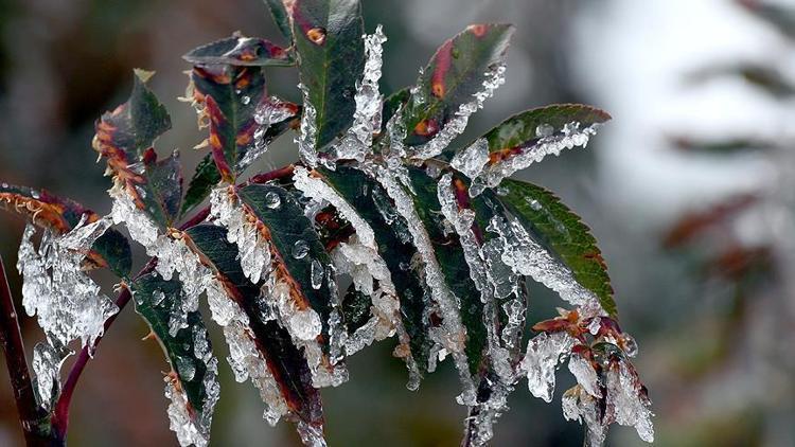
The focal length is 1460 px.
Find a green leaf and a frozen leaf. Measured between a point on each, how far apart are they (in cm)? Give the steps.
Green leaf: pixel (451, 267), depth ≈ 23.3 cm
Frozen leaf: pixel (561, 236), depth ≈ 23.8 cm
Gap in the image plane ≈ 1.9 cm
Depth gap = 23.8 − 23.3 = 0.5 cm
Distance = √(gap in the image plane² + depth gap²) = √(1.9² + 0.5²) = 2.0 cm
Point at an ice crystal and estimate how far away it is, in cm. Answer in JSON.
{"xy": [366, 103], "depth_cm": 23.9}
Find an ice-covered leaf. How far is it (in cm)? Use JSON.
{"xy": [394, 262], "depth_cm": 23.5}
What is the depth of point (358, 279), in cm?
23.7
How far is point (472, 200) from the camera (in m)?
0.236
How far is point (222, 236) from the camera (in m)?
0.234
